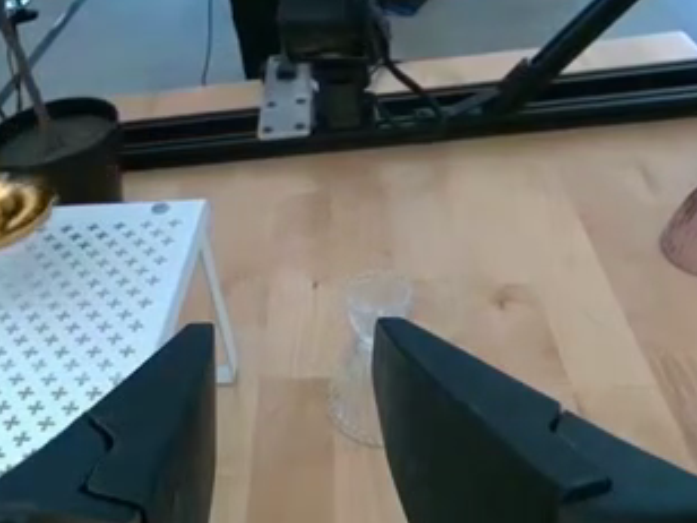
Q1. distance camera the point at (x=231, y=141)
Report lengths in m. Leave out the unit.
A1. 0.699

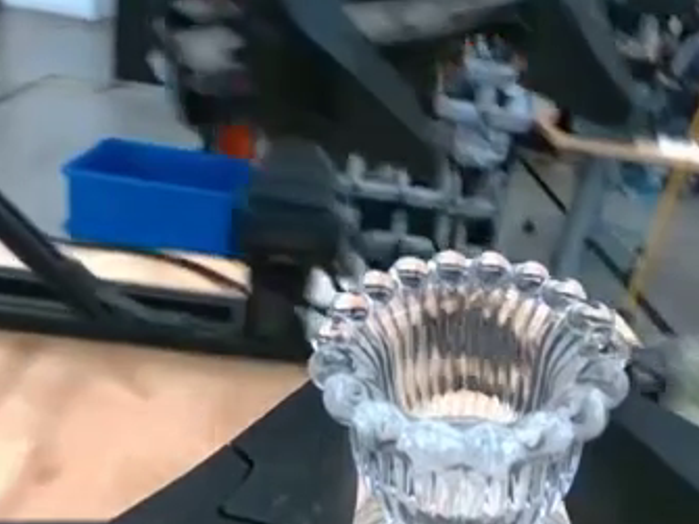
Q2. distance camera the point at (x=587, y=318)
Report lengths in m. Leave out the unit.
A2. 0.092

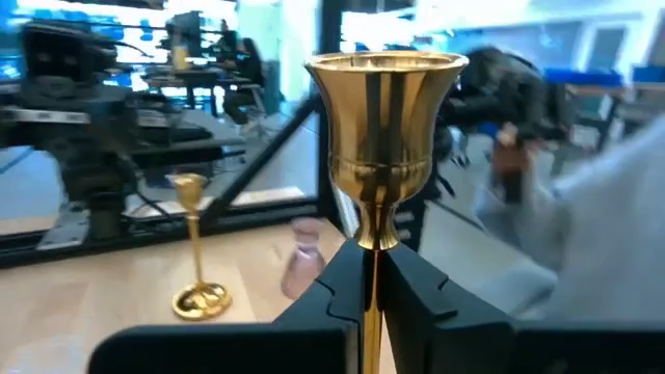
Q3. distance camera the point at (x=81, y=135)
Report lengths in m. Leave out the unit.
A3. 0.313

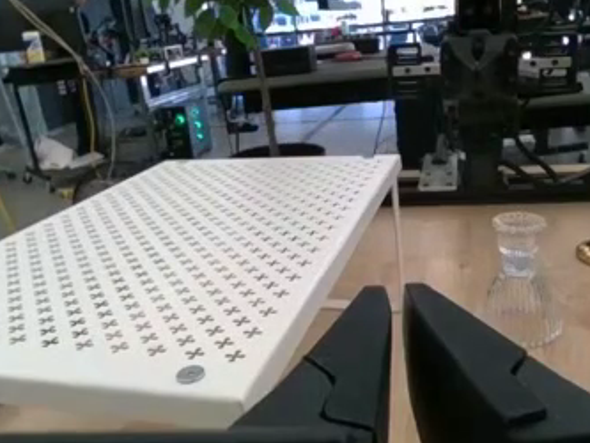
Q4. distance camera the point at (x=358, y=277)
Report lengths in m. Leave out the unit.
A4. 0.567

